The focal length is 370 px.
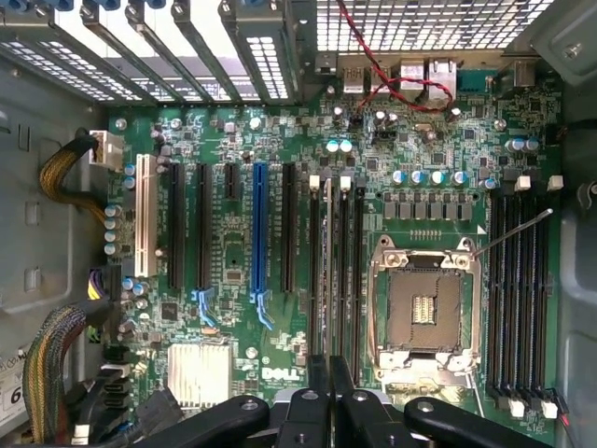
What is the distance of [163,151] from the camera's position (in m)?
0.267

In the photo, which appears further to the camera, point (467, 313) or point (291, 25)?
point (467, 313)

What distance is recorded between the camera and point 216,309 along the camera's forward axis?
26.8 centimetres

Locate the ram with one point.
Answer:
(328, 271)

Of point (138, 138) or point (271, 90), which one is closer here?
point (271, 90)

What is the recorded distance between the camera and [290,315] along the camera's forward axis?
264 mm

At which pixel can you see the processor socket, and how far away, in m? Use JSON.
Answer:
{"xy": [424, 309], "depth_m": 0.257}

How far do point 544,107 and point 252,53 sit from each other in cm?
20.5

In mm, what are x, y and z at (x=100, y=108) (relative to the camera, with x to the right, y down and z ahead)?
(-145, -88, 267)

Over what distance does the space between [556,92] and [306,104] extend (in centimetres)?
17.2

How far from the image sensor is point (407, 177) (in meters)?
0.257

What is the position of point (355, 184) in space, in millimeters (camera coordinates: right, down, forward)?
(41, -31, 258)

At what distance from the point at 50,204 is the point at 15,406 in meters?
0.117

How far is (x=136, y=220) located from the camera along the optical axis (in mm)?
254

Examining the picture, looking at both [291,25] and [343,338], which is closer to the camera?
[291,25]

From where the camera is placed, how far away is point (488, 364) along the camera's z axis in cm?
25.2

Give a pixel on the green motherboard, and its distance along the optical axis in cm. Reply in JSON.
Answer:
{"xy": [225, 271], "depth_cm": 26.7}

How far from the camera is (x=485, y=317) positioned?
25.5 centimetres

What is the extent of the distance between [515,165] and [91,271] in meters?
0.299

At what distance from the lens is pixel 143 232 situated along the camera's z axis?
25.5 centimetres
